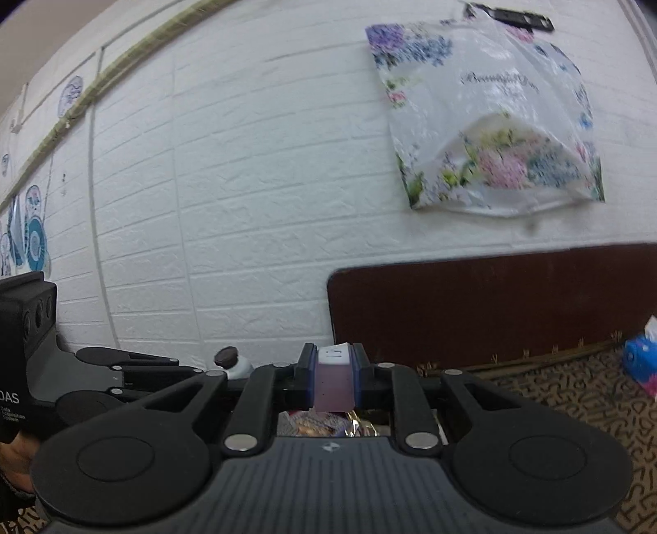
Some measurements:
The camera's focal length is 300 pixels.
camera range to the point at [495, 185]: 42 cm
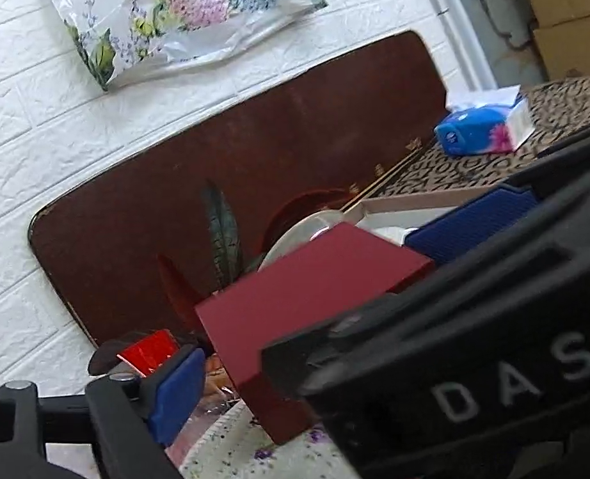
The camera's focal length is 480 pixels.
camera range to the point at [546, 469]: 6 cm
